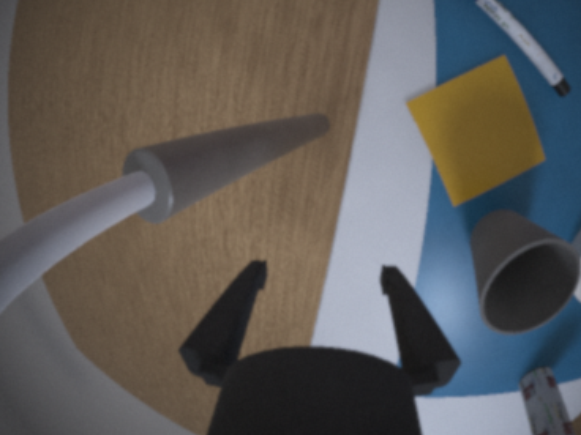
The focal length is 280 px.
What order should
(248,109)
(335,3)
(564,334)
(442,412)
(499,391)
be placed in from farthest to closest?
(248,109) > (335,3) > (442,412) > (499,391) > (564,334)

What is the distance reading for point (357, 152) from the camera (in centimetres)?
21.9

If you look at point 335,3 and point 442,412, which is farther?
point 335,3

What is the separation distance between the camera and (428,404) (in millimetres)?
318

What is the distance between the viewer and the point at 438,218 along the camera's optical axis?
0.708ft

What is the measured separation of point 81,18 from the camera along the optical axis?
3.895 ft

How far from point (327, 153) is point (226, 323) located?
3.132 feet

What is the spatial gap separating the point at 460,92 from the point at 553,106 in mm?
90

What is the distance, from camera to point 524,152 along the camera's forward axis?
165 mm

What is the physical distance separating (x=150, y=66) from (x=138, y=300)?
1.67m

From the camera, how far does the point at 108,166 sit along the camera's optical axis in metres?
1.49

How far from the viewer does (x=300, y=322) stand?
55.09 inches

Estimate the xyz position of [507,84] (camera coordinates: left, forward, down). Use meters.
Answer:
(-0.166, 0.151, -0.100)

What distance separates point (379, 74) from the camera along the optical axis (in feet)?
0.62

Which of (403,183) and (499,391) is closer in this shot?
(403,183)

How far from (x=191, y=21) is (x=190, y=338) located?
1.32 meters

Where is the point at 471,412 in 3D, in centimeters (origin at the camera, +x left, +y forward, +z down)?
(-26.7, 30.5, 32.4)

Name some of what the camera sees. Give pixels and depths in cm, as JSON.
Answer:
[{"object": "can", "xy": [537, 405], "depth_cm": 19.3}, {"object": "cup", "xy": [526, 276], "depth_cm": 17.4}, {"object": "tile", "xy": [477, 130], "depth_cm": 17.5}, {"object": "marker", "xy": [517, 35], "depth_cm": 12.5}]
